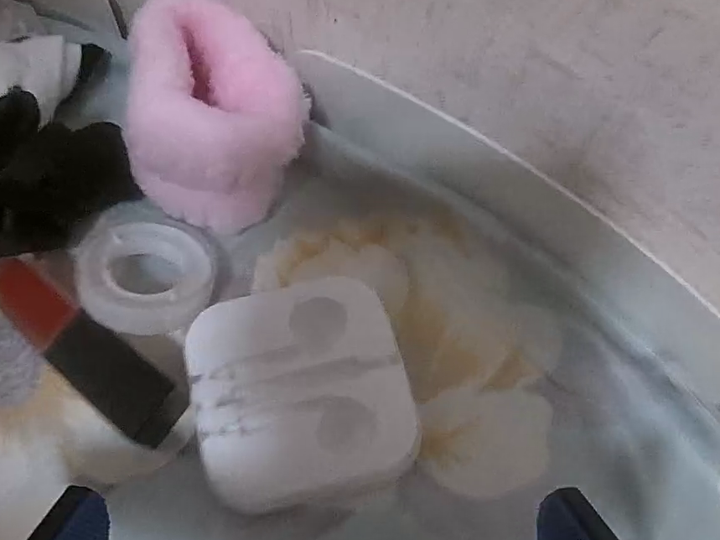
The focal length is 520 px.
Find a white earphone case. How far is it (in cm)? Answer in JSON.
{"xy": [303, 391], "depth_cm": 13.8}
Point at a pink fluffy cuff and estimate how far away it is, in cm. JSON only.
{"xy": [215, 118], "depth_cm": 12.0}
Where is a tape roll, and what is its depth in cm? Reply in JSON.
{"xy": [148, 273], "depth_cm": 14.9}
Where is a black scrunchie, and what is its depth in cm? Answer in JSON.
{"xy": [18, 181], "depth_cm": 12.9}
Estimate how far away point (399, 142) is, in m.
0.137
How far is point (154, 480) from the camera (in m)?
0.132
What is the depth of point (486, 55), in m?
0.097
